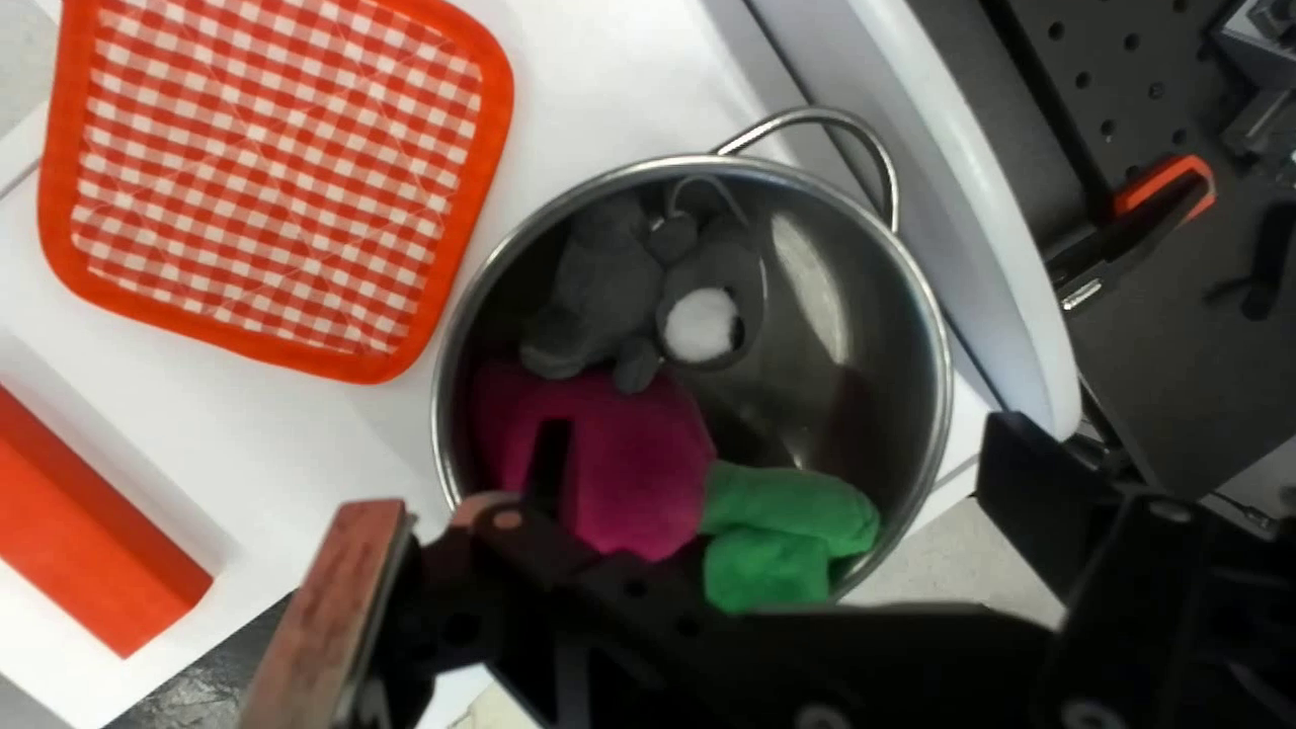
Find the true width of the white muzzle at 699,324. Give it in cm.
Approximately 2.0cm
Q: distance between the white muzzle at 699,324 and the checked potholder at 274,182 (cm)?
Approximately 12.3cm
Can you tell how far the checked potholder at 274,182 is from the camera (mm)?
Approximately 205mm
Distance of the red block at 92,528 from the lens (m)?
Approximately 0.212m
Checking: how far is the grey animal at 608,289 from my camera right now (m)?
Approximately 0.191m
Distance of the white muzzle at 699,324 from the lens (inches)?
Approximately 7.9in
